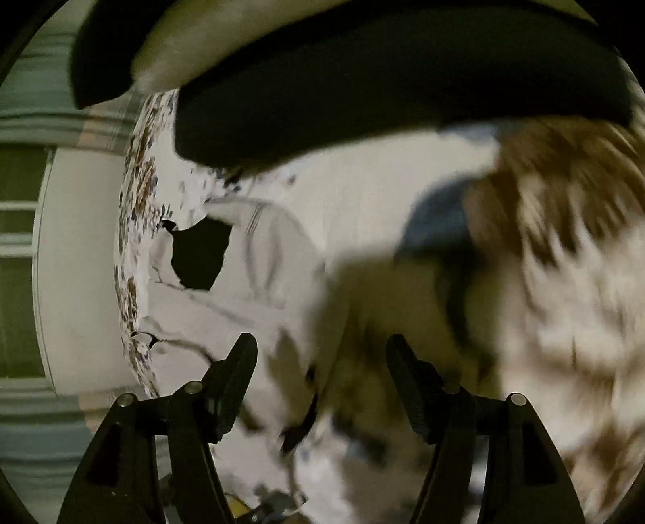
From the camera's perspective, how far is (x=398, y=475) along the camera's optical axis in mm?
120

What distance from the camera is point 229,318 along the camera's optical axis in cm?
21.5

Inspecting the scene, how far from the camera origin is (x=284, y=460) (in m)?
0.179

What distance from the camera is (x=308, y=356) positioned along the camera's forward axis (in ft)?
0.535

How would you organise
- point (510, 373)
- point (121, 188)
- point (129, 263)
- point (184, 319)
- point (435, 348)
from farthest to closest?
1. point (121, 188)
2. point (129, 263)
3. point (184, 319)
4. point (435, 348)
5. point (510, 373)

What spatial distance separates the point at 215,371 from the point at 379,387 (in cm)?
9.4

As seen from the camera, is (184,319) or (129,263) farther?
(129,263)

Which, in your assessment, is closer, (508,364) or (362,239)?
(508,364)

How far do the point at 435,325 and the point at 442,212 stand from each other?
2.25 inches

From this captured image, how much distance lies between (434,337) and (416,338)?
1.0cm

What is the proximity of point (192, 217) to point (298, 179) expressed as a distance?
0.177 metres

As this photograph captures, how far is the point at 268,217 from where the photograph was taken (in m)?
0.185

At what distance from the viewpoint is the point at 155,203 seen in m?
0.409

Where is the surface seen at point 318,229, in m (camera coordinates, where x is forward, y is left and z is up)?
(0.160, 0.003, 0.029)

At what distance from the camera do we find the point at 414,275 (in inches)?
4.86

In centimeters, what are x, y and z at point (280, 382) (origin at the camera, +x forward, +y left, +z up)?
(17.9, 3.3, -8.5)

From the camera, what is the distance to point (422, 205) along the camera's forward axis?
0.118 m
